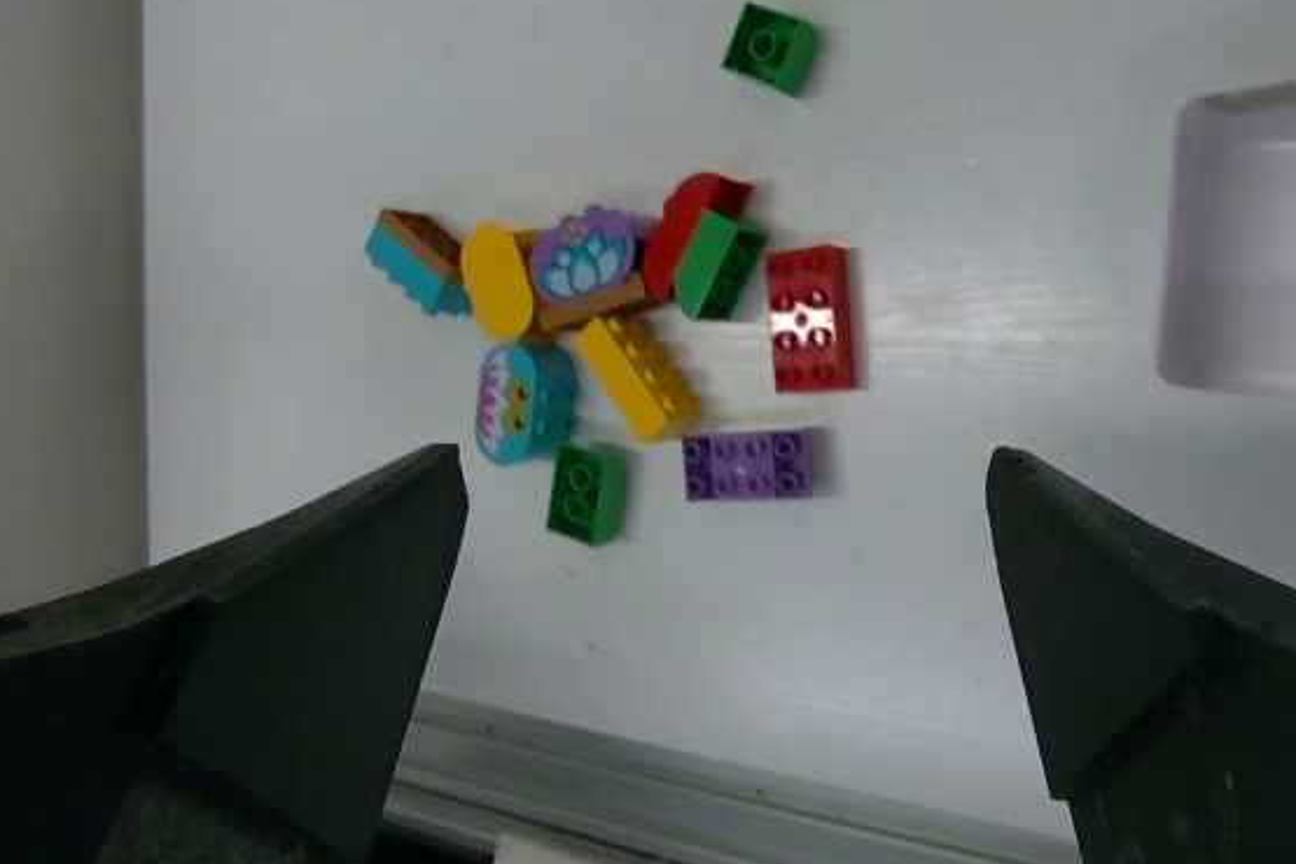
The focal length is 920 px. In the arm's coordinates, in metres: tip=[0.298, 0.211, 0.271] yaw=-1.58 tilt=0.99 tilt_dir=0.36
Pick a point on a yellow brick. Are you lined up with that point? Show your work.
Yellow brick: pixel (622, 349)
Where the gripper would land if it went straight down: (1053, 411)
Error right in the picture ≈ -0.189 m
Error up in the picture ≈ 0.027 m
Picture right, in the arm's axes = (cos(yaw), sin(yaw)) = (cos(-1.58), sin(-1.58)) = (-0.009, -1.000)
Picture up, in the arm's axes = (-sin(yaw), cos(yaw)) = (1.000, -0.009)
Move = error right × picture right + error up × picture up = -0.189 × (-0.009, -1.000) + 0.027 × (1.000, -0.009) = (0.029, 0.189) m
Goal = tip + move = (0.298, 0.211) + (0.029, 0.189) = (0.327, 0.400) m
Distance to move = √(0.029² + 0.189²) = 0.191 m
Lined up (within 0.02 m)? 0.191 ≥ 0.02, so no
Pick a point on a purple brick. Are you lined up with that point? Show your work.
Purple brick: pixel (767, 463)
Where the gripper would land if it went straight down: (1053, 411)
Error right in the picture ≈ -0.120 m
Error up in the picture ≈ -0.025 m
Picture right, in the arm's axes = (cos(yaw), sin(yaw)) = (cos(-1.58), sin(-1.58)) = (-0.009, -1.000)
Picture up, in the arm's axes = (-sin(yaw), cos(yaw)) = (1.000, -0.009)
Move = error right × picture right + error up × picture up = -0.120 × (-0.009, -1.000) + (-0.025) × (1.000, -0.009) = (-0.024, 0.120) m
Goal = tip + move = (0.298, 0.211) + (-0.024, 0.120) = (0.274, 0.331) m
Distance to move = √((-0.024)² + 0.120²) = 0.122 m
Lined up (within 0.02 m)? 0.122 ≥ 0.02, so no
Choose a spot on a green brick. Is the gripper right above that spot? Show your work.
Green brick: pixel (725, 248)
Where the gripper would land if it went straight down: (1053, 411)
Error right in the picture ≈ -0.133 m
Error up in the picture ≈ 0.071 m
Picture right, in the arm's axes = (cos(yaw), sin(yaw)) = (cos(-1.58), sin(-1.58)) = (-0.009, -1.000)
Picture up, in the arm's axes = (-sin(yaw), cos(yaw)) = (1.000, -0.009)
Move = error right × picture right + error up × picture up = -0.133 × (-0.009, -1.000) + 0.071 × (1.000, -0.009) = (0.072, 0.132) m
Goal = tip + move = (0.298, 0.211) + (0.072, 0.132) = (0.370, 0.343) m
Distance to move = √(0.072² + 0.132²) = 0.150 m
Lined up (within 0.02 m)? 0.150 ≥ 0.02, so no
